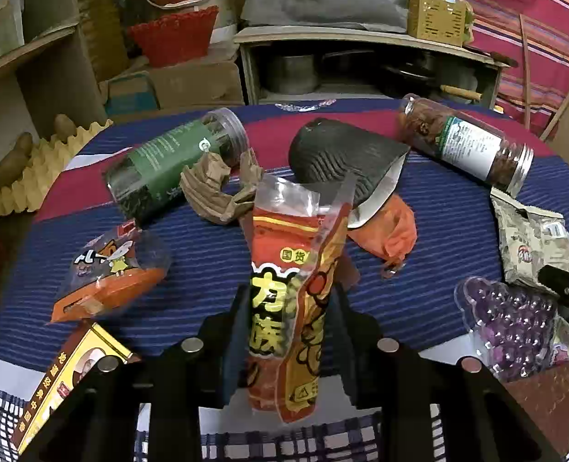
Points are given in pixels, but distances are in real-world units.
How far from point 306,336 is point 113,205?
229 millimetres

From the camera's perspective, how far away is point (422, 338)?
14.5 centimetres

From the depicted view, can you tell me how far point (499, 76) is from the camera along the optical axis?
0.552 m

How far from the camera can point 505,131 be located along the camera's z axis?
295mm

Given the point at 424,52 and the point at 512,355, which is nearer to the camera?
the point at 512,355

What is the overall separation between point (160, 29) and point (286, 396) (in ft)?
2.296

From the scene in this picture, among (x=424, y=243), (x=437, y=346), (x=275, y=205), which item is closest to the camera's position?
(x=275, y=205)

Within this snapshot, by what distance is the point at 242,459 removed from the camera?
10.6cm

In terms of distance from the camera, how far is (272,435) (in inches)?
4.56

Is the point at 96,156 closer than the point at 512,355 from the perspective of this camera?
No

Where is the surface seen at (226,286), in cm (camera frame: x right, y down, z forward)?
(-3.7, 3.6, 17.9)

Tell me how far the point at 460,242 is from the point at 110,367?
0.226 m

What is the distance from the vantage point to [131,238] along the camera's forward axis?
0.162 meters

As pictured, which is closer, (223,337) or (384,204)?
(223,337)

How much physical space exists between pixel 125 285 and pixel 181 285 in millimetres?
54

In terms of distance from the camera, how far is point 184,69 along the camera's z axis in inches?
19.93

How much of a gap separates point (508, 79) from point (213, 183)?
4.851ft

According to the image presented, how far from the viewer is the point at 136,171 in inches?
7.70

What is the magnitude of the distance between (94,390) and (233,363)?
0.138ft

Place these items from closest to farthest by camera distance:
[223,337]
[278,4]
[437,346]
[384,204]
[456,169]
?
[223,337] < [437,346] < [384,204] < [456,169] < [278,4]

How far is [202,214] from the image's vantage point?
0.679 feet

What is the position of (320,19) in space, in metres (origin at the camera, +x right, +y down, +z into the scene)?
(0.098, -0.582, 0.617)

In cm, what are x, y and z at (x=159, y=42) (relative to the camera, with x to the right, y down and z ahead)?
(-29.0, -43.1, 50.1)
